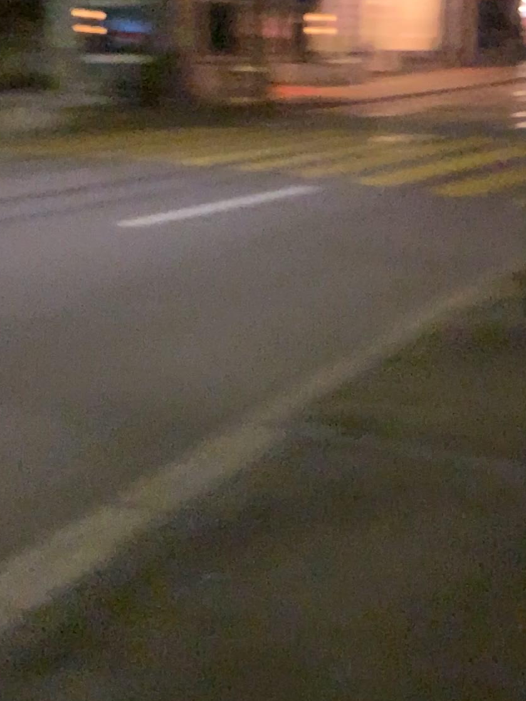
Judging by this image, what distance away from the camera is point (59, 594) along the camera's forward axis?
3052 millimetres

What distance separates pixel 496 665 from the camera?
2631 millimetres

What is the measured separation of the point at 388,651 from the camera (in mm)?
2704

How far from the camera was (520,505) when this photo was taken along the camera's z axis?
352cm

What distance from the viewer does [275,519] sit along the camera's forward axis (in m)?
3.50

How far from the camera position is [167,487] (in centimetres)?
388

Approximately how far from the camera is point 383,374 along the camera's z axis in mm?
4891

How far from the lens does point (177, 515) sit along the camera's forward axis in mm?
3597

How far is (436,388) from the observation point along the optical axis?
4.68 metres

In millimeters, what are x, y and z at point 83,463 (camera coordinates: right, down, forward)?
(-748, 470, 4222)
